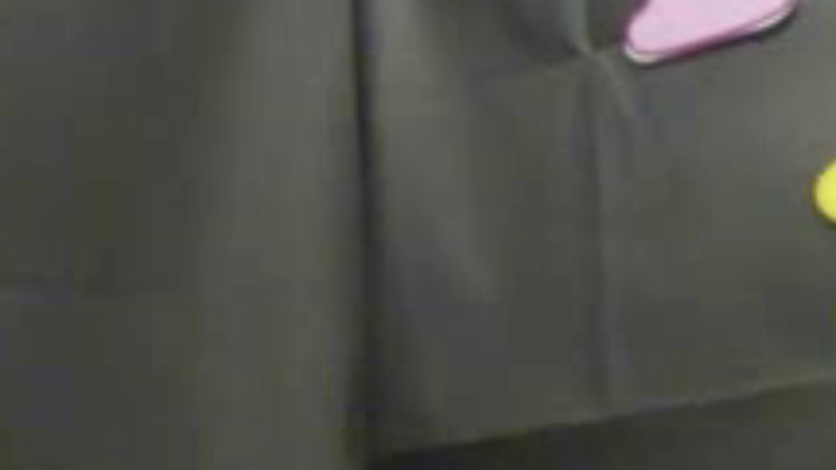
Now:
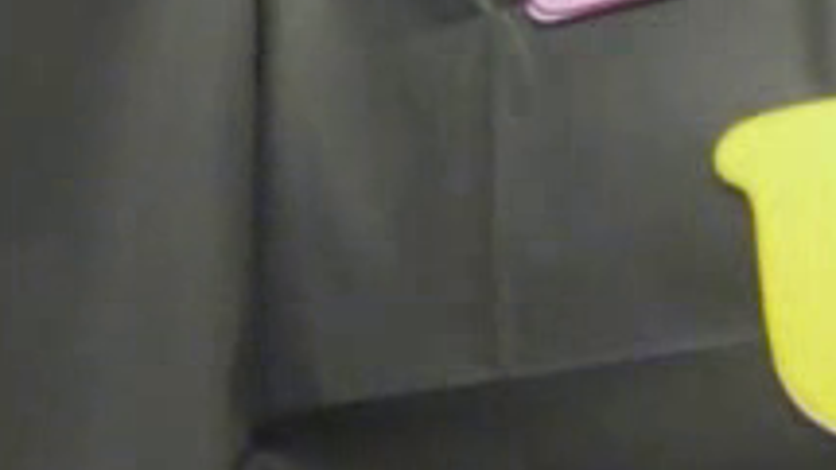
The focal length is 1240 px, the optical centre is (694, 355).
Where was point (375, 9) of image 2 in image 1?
[473, 54]
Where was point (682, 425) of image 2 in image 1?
[791, 459]
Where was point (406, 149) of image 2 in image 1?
[512, 192]
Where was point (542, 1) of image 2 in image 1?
[639, 42]
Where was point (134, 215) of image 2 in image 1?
[245, 263]
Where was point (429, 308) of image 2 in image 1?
[540, 348]
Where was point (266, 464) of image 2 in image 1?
out of view
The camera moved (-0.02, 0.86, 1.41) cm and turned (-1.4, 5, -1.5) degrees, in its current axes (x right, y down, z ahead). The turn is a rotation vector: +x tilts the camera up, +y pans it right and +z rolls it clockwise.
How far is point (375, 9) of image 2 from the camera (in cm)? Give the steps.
In image 1: (473, 54)
Lens distortion: too large to triangulate
Depth by eye ~ 129.7 cm
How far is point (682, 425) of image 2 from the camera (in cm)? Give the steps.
In image 1: (791, 459)
Lens distortion: too large to triangulate
Depth by eye ~ 106.5 cm
